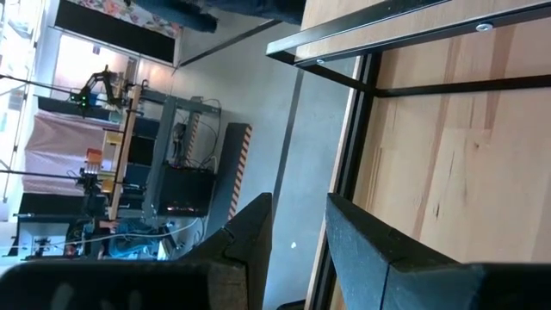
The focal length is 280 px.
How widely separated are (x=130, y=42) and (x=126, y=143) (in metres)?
3.006

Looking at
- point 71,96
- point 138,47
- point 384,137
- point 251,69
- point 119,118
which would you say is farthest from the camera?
point 138,47

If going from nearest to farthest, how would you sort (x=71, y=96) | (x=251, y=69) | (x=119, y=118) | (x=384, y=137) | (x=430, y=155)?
(x=430, y=155), (x=384, y=137), (x=251, y=69), (x=119, y=118), (x=71, y=96)

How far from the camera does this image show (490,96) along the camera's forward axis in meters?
0.263

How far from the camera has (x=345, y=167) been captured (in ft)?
1.227

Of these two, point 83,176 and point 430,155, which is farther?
point 83,176

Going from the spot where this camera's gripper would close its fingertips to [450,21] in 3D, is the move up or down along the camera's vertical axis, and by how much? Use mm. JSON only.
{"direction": "up", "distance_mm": 97}

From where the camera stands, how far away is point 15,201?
3.012 meters

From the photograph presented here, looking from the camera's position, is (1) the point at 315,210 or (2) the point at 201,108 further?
(2) the point at 201,108

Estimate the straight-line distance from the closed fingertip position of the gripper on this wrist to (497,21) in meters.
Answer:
0.141

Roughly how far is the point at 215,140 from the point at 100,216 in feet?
4.835

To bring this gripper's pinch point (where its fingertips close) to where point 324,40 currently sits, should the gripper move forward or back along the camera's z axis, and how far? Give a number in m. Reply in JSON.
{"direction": "forward", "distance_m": 0.134}

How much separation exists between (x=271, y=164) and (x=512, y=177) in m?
1.887

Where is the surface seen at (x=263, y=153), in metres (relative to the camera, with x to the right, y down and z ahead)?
(-0.114, -0.029, 2.239)

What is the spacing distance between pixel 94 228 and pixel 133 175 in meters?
0.799

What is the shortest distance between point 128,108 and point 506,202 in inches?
116.73

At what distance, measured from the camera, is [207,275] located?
35mm

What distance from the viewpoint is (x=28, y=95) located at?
345.9 cm

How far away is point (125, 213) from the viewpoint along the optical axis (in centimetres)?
284.2

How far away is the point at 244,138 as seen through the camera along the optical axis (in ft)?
8.313

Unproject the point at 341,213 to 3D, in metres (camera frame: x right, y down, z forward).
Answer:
(0.020, 0.017, 0.086)

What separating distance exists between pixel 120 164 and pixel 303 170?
5.961 feet

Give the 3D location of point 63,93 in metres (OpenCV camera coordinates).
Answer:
(-2.637, -0.787, 3.398)

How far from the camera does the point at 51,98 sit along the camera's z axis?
334.6 centimetres

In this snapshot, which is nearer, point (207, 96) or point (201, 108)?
point (201, 108)

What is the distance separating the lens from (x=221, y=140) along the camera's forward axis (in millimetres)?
2942

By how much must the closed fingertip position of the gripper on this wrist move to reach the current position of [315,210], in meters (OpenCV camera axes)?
(0.216, 0.296, 1.543)
